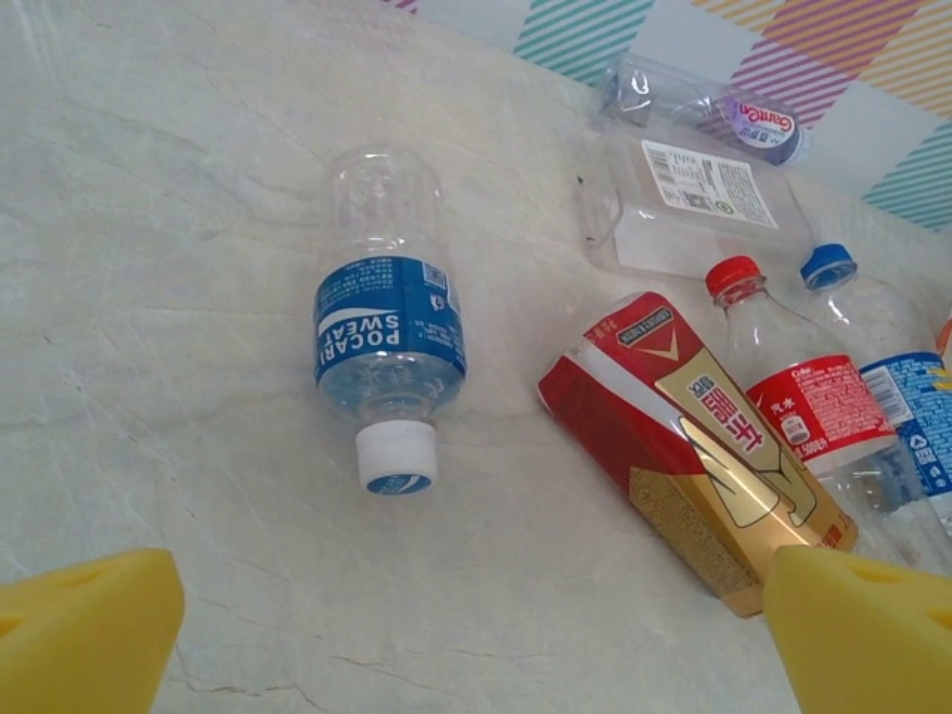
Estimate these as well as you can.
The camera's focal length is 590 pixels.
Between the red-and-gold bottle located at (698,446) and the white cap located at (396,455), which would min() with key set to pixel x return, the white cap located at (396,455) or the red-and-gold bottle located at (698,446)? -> The white cap.
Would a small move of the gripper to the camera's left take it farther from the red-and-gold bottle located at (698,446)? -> Yes.
